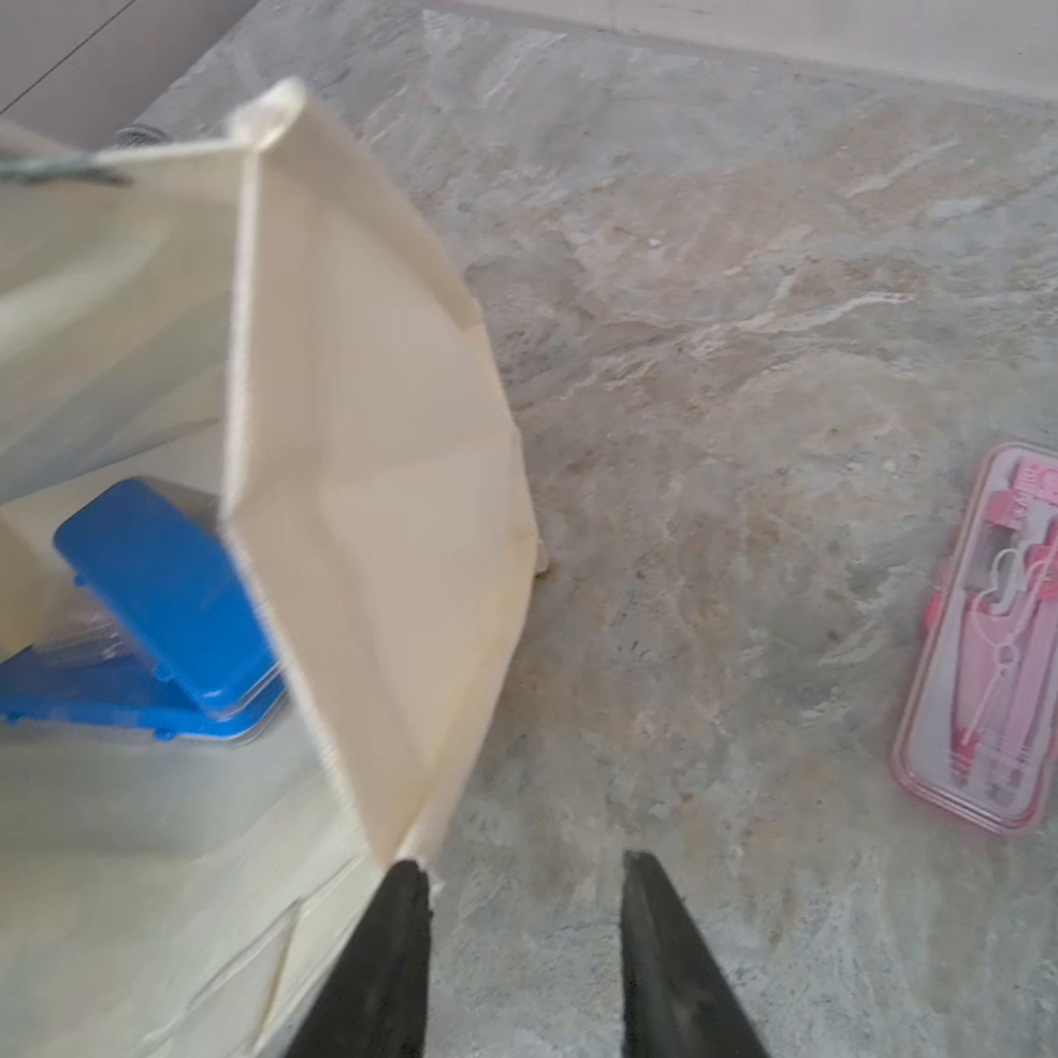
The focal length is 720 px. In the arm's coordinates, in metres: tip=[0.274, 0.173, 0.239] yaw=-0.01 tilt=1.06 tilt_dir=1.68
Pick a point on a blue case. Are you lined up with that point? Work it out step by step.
Blue case: at (172, 596)
Spot straight below the gripper: (635, 952)
Error right in the image ≈ -0.182 m
Error up in the image ≈ 0.117 m
Image right, in the arm's axes = (cos(yaw), sin(yaw)) = (cos(-0.01), sin(-0.01)) = (1.000, -0.010)
Image up, in the arm's axes = (-sin(yaw), cos(yaw)) = (0.010, 1.000)
Move = error right * image right + error up * image up = -0.182 * (1.000, -0.010) + 0.117 * (0.010, 1.000) = (-0.181, 0.119) m
Target = tip + move = (0.274, 0.173) + (-0.181, 0.119) = (0.093, 0.292) m
Length of the move = sqrt((-0.181)^2 + 0.119^2) = 0.217 m
Lined up (within 0.02 m)? 0.217 >= 0.02, so no
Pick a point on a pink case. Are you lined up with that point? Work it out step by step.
Pink case: at (1010, 642)
Spot straight below the gripper: (635, 952)
Error right in the image ≈ 0.166 m
Error up in the image ≈ 0.105 m
Image right, in the arm's axes = (cos(yaw), sin(yaw)) = (cos(-0.01), sin(-0.01)) = (1.000, -0.010)
Image up, in the arm's axes = (-sin(yaw), cos(yaw)) = (0.010, 1.000)
Move = error right * image right + error up * image up = 0.166 * (1.000, -0.010) + 0.105 * (0.010, 1.000) = (0.167, 0.103) m
Target = tip + move = (0.274, 0.173) + (0.167, 0.103) = (0.441, 0.276) m
Length of the move = sqrt(0.167^2 + 0.103^2) = 0.196 m
Lined up (within 0.02 m)? 0.196 >= 0.02, so no
